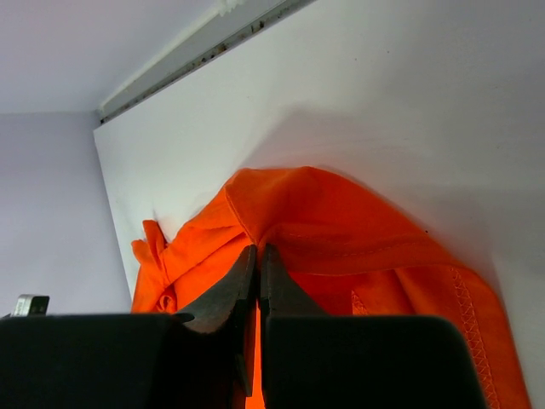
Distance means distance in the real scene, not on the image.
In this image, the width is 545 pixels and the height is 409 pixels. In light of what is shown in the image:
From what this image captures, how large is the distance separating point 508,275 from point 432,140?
6.2cm

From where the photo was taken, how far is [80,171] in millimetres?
755

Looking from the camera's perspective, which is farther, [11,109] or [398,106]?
[11,109]

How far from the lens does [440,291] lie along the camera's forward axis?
14.8 centimetres

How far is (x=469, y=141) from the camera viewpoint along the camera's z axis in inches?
5.15

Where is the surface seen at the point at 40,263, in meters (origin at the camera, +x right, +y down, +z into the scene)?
(-0.514, 0.125, 0.732)

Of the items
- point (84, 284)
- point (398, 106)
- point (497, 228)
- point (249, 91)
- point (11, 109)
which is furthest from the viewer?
point (84, 284)

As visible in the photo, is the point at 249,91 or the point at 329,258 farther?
the point at 249,91

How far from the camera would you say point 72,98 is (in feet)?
1.984

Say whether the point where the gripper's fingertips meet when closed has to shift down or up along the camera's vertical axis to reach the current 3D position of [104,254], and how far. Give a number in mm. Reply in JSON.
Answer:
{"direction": "down", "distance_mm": 95}

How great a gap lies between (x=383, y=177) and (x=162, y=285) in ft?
1.314

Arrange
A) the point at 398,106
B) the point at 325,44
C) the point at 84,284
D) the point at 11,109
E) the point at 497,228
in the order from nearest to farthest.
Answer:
the point at 497,228
the point at 398,106
the point at 325,44
the point at 11,109
the point at 84,284

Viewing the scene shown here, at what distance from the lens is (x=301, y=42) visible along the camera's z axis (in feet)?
0.632

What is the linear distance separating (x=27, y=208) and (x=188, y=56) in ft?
1.925

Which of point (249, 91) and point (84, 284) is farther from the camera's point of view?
point (84, 284)

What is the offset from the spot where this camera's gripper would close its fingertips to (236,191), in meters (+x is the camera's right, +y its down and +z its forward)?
(-0.016, -0.028, 0.041)

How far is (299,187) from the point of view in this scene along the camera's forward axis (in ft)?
0.599

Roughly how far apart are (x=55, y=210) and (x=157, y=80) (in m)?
0.487

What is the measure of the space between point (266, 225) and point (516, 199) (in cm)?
10.5

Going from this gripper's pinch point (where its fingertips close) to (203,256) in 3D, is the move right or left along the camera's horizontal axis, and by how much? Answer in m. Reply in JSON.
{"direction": "left", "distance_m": 0.071}

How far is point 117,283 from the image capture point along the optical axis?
0.835 metres

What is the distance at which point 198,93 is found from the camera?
0.310 meters

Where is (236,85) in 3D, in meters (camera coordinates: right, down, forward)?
(-0.029, -0.093, 0.257)

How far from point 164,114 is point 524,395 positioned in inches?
15.20

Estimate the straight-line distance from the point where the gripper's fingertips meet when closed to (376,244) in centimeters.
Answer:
5.8

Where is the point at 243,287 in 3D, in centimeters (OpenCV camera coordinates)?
(-0.8, 2.3, 9.4)

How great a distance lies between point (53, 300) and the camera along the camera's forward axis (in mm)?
757
